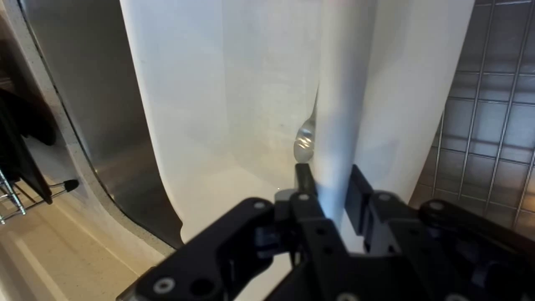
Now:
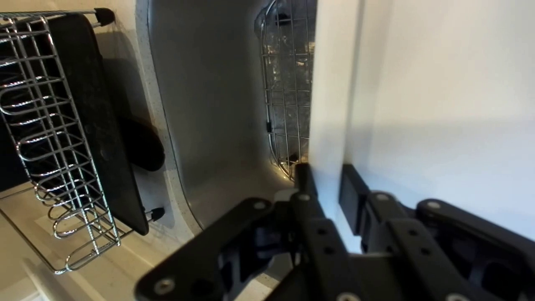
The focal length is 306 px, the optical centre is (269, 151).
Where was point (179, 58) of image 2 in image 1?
[64, 36]
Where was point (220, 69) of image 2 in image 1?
[117, 45]
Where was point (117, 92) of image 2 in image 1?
[14, 72]
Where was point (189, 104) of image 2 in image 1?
[85, 80]
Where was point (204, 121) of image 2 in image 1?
[105, 96]
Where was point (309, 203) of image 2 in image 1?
on the gripper
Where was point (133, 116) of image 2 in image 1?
[31, 94]
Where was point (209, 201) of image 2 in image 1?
[119, 172]
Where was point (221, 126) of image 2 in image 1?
[128, 100]
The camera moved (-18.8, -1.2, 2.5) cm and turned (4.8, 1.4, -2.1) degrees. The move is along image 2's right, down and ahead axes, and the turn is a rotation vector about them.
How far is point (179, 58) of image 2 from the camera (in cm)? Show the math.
Match in image 1: (64, 36)
Lens distortion: small
Corrected for the turn = (64, 36) rotated by (-4.8, -1.4, 2.1) degrees = (63, 55)
Parallax in x = 63 − 179 = -116 px
Pixels from centre = 63 − 269 = -206 px
Depth = (focal length × move right − pixels from centre × move ahead) / parallax = (306 × (-18.8) − (-206) × 2.5) / (-116) = (-5752.8 − (-515)) / (-116) = -5237.8 / (-116) = 45.2 cm
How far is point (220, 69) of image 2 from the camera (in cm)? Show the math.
Match in image 1: (117, 45)
Lens distortion: small
Corrected for the turn = (117, 45) rotated by (-4.8, -1.4, 2.1) degrees = (115, 66)
Parallax in x = 115 − 220 = -105 px
Pixels from centre = 115 − 269 = -154 px
Depth = (focal length × move right − pixels from centre × move ahead) / parallax = (306 × (-18.8) − (-154) × 2.5) / (-105) = (-5752.8 − (-385)) / (-105) = -5367.8 / (-105) = 51.1 cm
